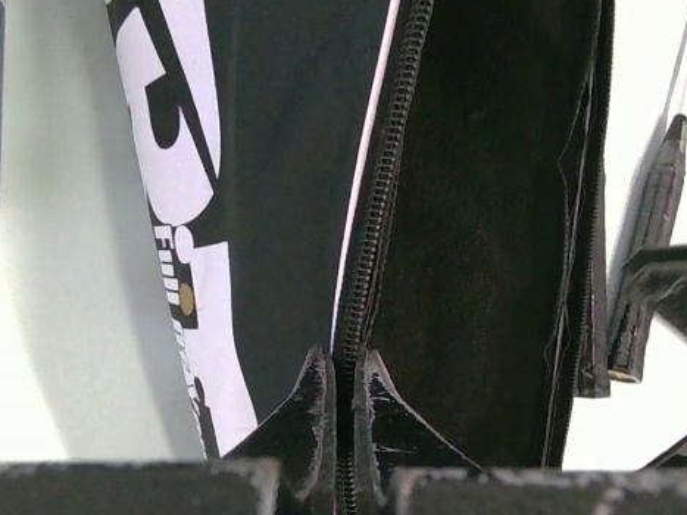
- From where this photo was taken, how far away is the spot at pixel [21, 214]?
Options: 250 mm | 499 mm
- 250 mm
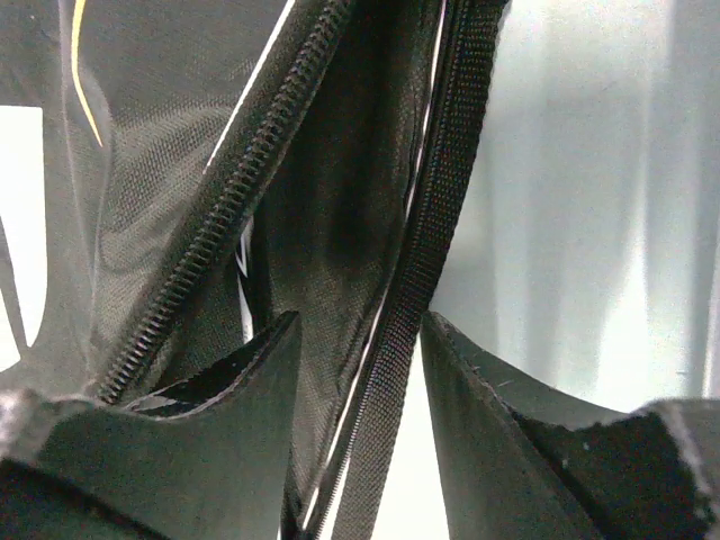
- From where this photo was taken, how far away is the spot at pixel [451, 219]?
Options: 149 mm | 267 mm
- 149 mm
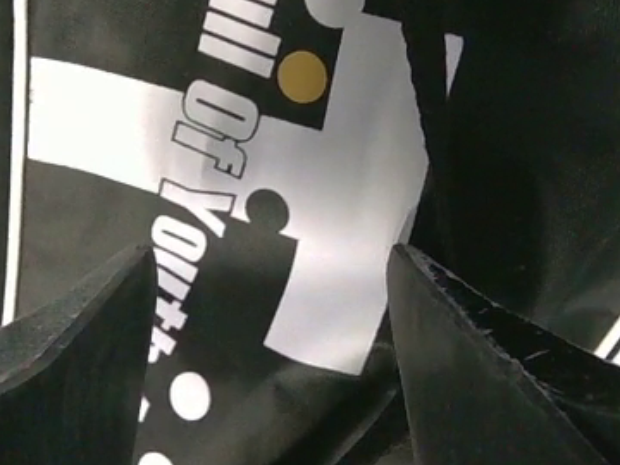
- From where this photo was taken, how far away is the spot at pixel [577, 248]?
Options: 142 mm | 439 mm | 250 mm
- 142 mm
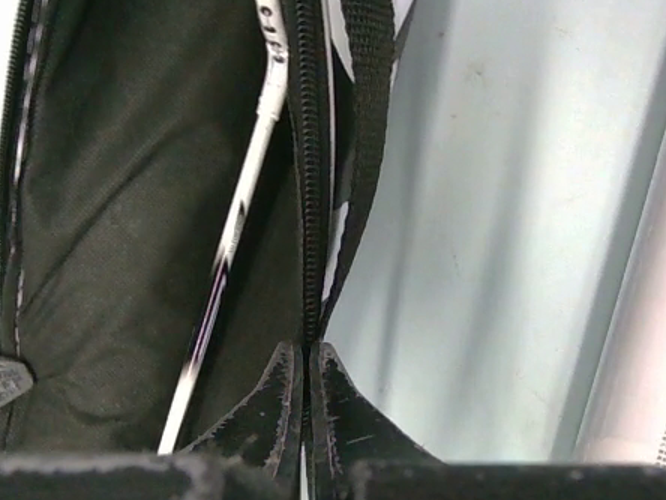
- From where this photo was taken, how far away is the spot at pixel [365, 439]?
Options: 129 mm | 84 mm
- 84 mm
